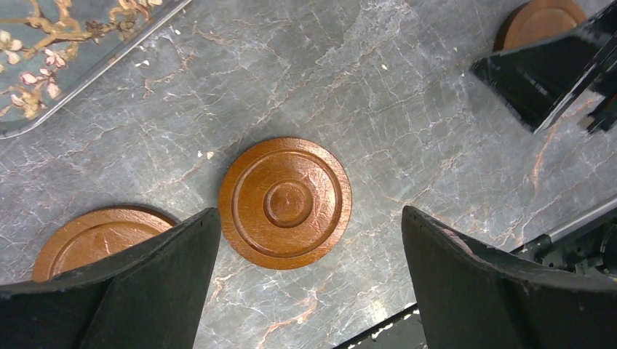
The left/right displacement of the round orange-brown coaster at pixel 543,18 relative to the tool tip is 220 mm right.
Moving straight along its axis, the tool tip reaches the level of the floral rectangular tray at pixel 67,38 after 122 mm.
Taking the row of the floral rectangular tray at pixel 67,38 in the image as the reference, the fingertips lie below it.
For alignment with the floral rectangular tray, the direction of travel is left.
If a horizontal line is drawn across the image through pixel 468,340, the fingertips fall above it.
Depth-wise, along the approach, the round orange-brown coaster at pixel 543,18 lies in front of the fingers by 219 mm.
